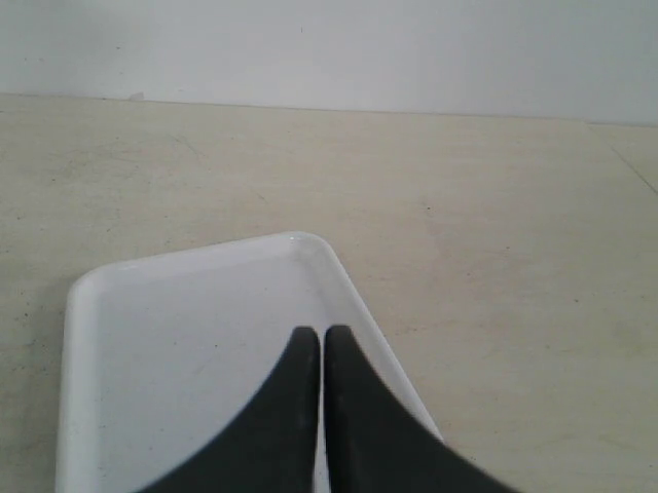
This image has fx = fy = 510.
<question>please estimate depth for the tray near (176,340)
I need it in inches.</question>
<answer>13.3 in.</answer>
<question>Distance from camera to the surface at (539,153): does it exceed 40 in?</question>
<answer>No.</answer>
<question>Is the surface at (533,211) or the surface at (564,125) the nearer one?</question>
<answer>The surface at (533,211).</answer>
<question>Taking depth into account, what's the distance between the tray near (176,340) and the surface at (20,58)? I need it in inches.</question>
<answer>19.9 in.</answer>
